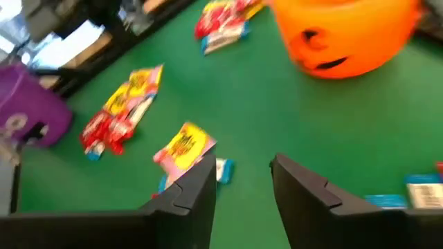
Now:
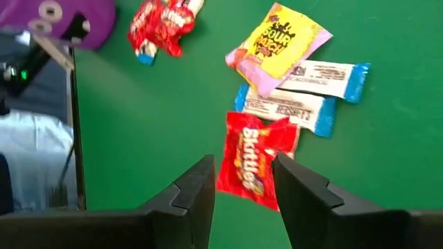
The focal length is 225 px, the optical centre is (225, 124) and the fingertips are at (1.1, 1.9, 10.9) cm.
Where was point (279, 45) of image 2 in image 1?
[186, 148]
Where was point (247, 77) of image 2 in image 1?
[166, 169]
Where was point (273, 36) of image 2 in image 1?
[183, 143]
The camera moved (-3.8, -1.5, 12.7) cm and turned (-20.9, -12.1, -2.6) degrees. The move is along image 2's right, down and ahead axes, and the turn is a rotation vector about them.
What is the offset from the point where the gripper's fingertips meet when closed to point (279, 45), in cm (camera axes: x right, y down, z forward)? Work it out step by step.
Same point in image 1: (186, 148)
Lens distortion: small
Without the rotation = (186, 148) rotated by (20.9, 12.1, 2.6) degrees = (235, 64)
Parallax in x = 235 - 279 = -44 px
Pixels from centre = 235 - 225 = 10 px
Depth = (focal length * move right - pixels from centre * move ahead) / parallax = (225 * (-3.8) - 10 * 12.7) / (-44) = (-855 - 127) / (-44) = -982 / (-44) = 22.3 cm
Right of the camera = (x - centre x) * depth / focal length = (279 - 225) * 22.3 / 225 = 5.4 cm
Down from the camera = (y - centre y) * depth / focal length = (45 - 124) * 22.3 / 225 = -7.8 cm
Offset = (right, down, depth) - fingertips = (5.4, -7.8, 22.3) - (1.1, 1.9, 10.9) = (4.3, -9.7, 11.4) cm
Would closing now pinch that exact spot? no
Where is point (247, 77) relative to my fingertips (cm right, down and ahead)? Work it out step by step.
Same point in image 1: (166, 169)
Lens distortion: small
Without the rotation = (166, 169) rotated by (20.9, 12.1, 2.6) degrees = (215, 84)
Parallax in x = 215 - 247 = -32 px
Pixels from centre = 215 - 225 = -10 px
Depth = (focal length * move right - pixels from centre * move ahead) / parallax = (225 * (-3.8) - (-10) * 12.7) / (-32) = (-855 - (-127)) / (-32) = -728 / (-32) = 22.8 cm
Right of the camera = (x - centre x) * depth / focal length = (247 - 225) * 22.8 / 225 = 2.2 cm
Down from the camera = (y - centre y) * depth / focal length = (77 - 124) * 22.8 / 225 = -4.8 cm
Offset = (right, down, depth) - fingertips = (2.2, -4.8, 22.8) - (1.1, 1.9, 10.9) = (1.1, -6.7, 11.9) cm
Would closing now pinch that exact spot? no
